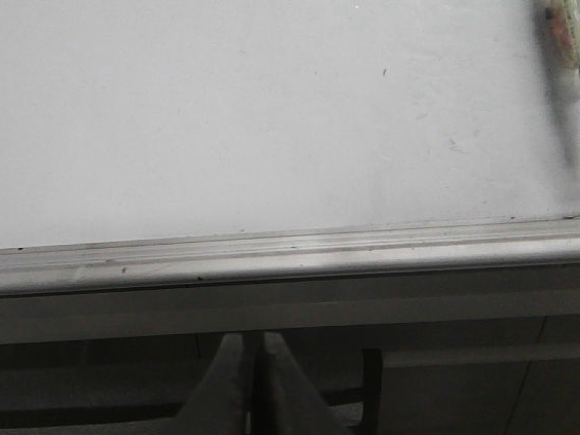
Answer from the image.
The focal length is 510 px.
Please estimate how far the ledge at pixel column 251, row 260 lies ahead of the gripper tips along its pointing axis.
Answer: 10.8 cm
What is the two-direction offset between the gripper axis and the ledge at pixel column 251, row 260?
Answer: right: 0.2 cm and down: 2.1 cm
